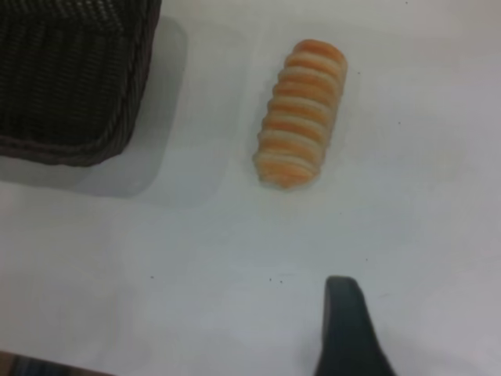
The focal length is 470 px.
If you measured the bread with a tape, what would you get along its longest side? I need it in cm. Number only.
14.4
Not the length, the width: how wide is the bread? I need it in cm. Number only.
6.2
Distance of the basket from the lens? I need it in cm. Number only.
47.7
